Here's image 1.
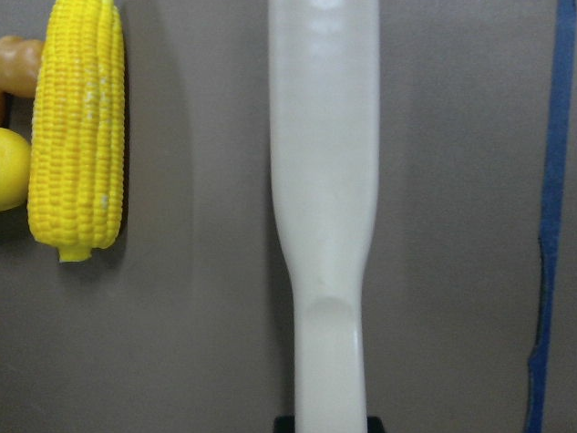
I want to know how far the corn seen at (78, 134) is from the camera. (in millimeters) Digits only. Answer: 237
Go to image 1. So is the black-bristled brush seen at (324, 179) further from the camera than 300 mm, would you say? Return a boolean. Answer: false
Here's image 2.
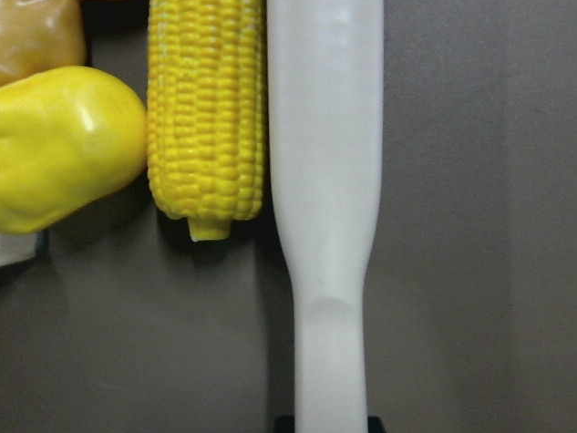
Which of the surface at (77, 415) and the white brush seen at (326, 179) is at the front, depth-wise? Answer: white brush seen at (326, 179)
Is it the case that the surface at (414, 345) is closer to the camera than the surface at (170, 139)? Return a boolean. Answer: false
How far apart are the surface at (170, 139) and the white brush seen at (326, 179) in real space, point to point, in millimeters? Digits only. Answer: 68
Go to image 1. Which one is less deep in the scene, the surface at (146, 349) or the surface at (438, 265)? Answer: surface at (438, 265)
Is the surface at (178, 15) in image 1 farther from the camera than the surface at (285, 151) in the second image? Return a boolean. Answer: true
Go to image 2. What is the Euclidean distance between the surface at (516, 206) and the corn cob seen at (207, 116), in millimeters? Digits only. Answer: 143
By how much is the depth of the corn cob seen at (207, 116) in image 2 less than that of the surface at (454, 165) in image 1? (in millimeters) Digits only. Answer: 73
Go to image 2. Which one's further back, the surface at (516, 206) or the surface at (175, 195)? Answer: surface at (516, 206)
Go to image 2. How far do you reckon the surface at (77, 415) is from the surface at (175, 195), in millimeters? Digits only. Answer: 148
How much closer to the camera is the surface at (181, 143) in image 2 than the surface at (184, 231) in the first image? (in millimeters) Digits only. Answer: 107
